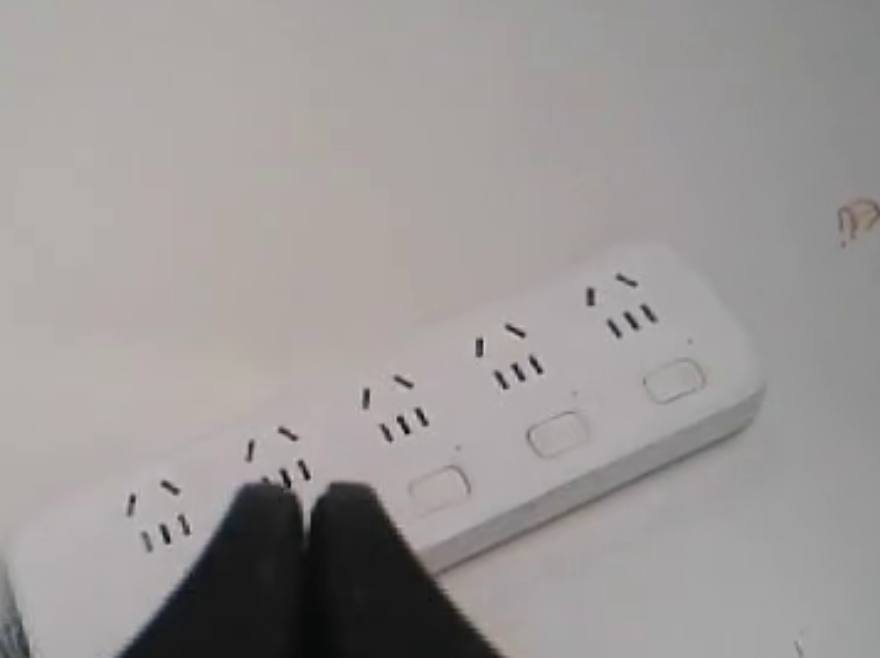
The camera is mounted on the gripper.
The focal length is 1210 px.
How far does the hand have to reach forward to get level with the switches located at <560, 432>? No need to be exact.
0.25 m.
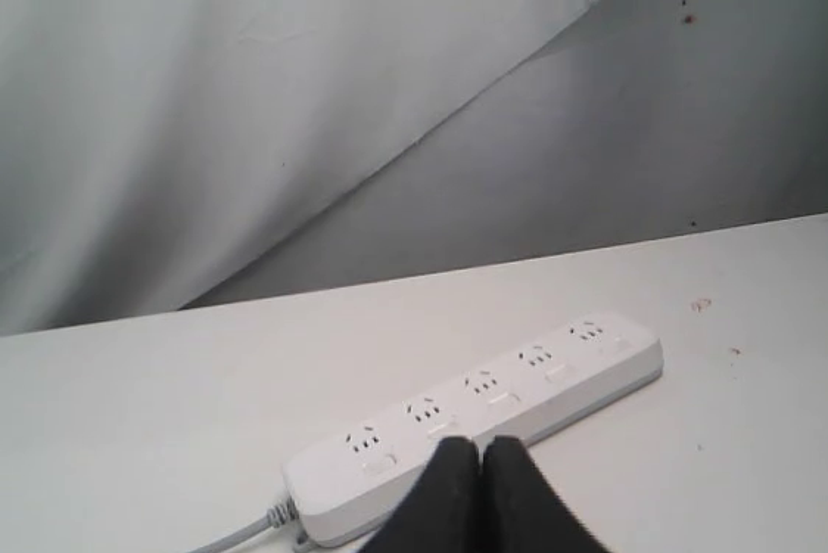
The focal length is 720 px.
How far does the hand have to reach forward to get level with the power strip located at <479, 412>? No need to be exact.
0.29 m.
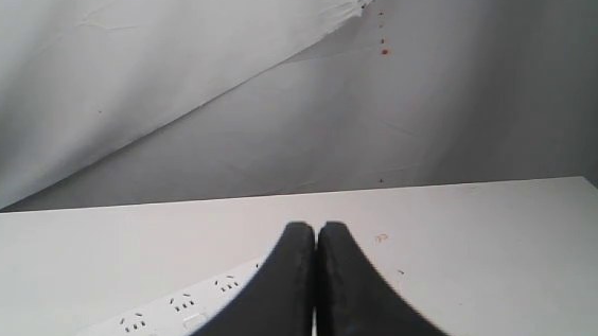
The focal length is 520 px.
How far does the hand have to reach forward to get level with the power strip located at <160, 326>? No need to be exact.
0.25 m.
